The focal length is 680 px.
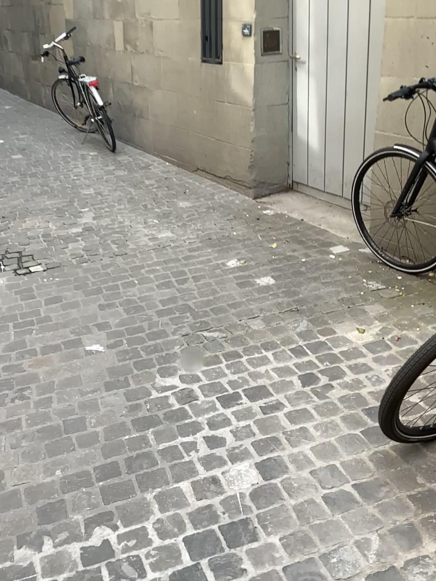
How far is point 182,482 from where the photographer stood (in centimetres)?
224

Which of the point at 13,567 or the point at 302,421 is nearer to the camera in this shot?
the point at 13,567

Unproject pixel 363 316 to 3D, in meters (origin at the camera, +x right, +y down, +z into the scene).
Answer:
(0.68, 0.12, 3.18)

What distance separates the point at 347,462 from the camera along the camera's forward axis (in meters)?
2.25

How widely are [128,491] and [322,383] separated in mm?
901

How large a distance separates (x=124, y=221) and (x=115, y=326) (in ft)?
5.37

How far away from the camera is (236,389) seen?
2708 mm

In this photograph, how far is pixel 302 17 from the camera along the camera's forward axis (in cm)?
470

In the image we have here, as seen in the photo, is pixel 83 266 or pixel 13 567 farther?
pixel 83 266

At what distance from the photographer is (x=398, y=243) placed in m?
3.81

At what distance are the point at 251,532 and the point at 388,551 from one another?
1.28 feet

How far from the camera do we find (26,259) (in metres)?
4.18

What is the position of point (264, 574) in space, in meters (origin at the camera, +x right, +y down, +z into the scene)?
(0.13, 0.78, 1.86)

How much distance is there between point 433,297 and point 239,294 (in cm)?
97

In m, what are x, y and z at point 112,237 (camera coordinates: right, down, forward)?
(-0.70, -0.35, 4.47)

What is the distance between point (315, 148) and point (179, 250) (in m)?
1.44

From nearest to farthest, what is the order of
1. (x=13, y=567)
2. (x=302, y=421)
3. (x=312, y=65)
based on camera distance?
1. (x=13, y=567)
2. (x=302, y=421)
3. (x=312, y=65)

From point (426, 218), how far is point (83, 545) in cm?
261

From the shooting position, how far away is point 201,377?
2815 millimetres

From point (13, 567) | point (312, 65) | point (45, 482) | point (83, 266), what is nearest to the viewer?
point (13, 567)

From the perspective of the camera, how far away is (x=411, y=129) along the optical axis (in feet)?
12.1

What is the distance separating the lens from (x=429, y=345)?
1929mm
